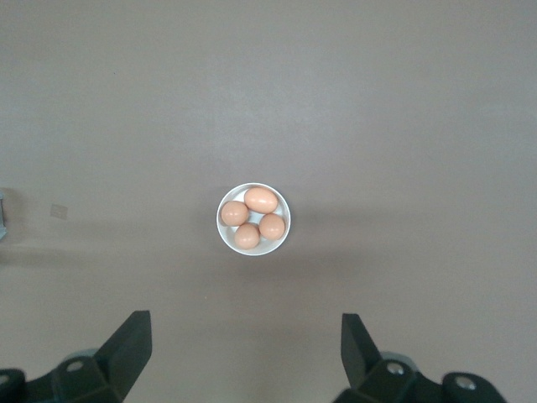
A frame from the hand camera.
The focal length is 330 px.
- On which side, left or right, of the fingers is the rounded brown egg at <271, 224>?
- right
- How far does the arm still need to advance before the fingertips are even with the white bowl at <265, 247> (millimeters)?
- about 370 millimeters
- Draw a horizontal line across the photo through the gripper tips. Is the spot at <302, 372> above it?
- no
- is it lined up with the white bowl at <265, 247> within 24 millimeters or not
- no
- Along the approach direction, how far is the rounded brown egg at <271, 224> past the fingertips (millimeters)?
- about 361 millimeters
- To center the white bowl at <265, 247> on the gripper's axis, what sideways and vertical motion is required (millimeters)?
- 6 millimeters right and 57 millimeters down
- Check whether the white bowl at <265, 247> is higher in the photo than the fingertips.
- yes
